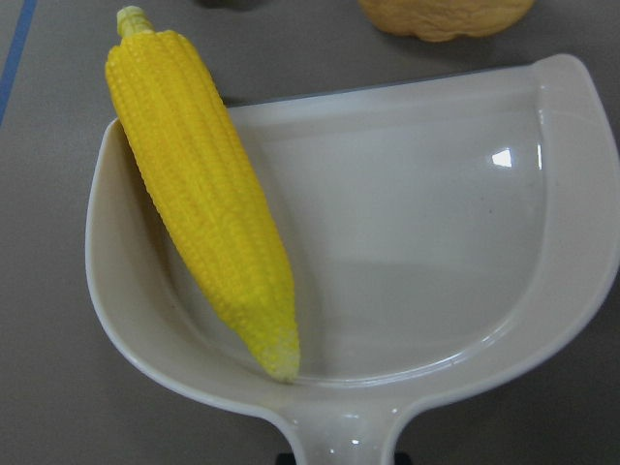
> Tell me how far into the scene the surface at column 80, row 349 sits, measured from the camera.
Approximately 0.233 metres
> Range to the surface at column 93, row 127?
Approximately 0.273 metres
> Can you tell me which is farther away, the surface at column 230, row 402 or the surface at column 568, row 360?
The surface at column 568, row 360
